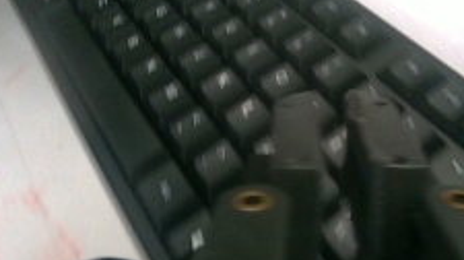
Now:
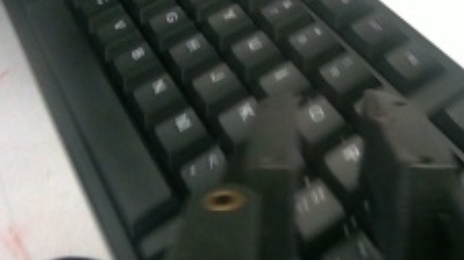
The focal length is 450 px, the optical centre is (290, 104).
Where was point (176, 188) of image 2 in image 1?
[167, 142]
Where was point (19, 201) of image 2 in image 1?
[37, 167]
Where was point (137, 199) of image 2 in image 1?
[133, 155]
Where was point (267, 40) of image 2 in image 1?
[242, 24]
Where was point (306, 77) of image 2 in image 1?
[274, 51]
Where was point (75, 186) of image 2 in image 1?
[83, 153]
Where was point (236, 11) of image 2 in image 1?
[215, 2]
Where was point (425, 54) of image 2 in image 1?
[373, 25]
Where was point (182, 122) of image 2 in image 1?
[171, 91]
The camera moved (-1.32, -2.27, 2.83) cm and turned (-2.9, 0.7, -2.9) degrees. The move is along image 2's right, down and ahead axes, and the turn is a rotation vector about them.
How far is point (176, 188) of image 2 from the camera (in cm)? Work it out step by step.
In image 1: (167, 142)
Lens distortion: small
Without the rotation = (167, 142) rotated by (2.9, -0.7, 2.9) degrees = (160, 113)
Disparity in y = 113 - 188 = -75 px
Pixels from centre = 113 - 104 = 9 px
Depth = (focal length × move down - pixels from centre × move ahead) / disparity = (450 × (-2.27) - 9 × 2.83) / (-75) = (-1021.5 - 25.47) / (-75) = -1046.97 / (-75) = 14.0 cm
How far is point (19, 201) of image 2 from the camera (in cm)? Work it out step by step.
In image 1: (37, 167)
Lens distortion: small
Without the rotation = (37, 167) rotated by (2.9, -0.7, 2.9) degrees = (29, 131)
Disparity in y = 131 - 201 = -70 px
Pixels from centre = 131 - 104 = 27 px
Depth = (focal length × move down - pixels from centre × move ahead) / disparity = (450 × (-2.27) - 27 × 2.83) / (-70) = (-1021.5 - 76.41) / (-70) = -1097.91 / (-70) = 15.7 cm
